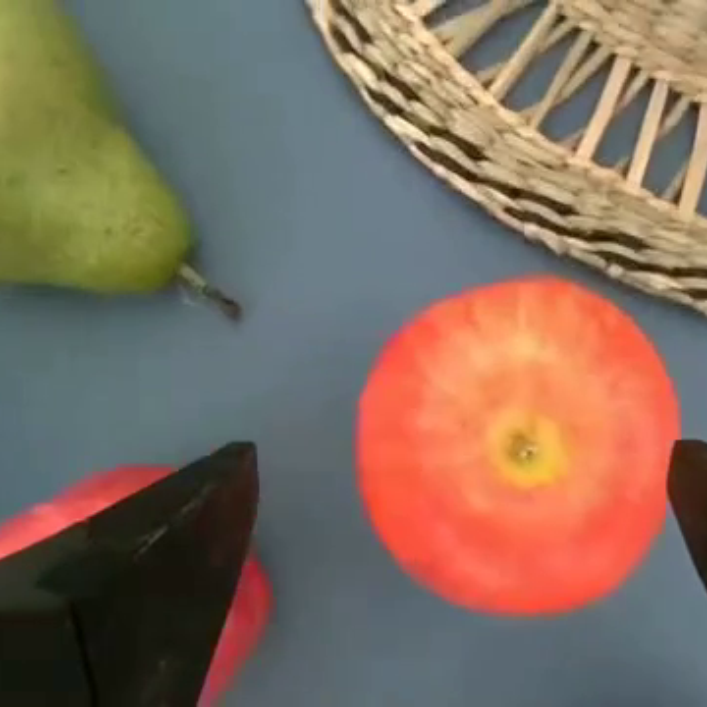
### Estimate the distance from the fingertips to the red-orange apple at pixel (x=517, y=446). Measure in centimeters.
about 2 centimeters

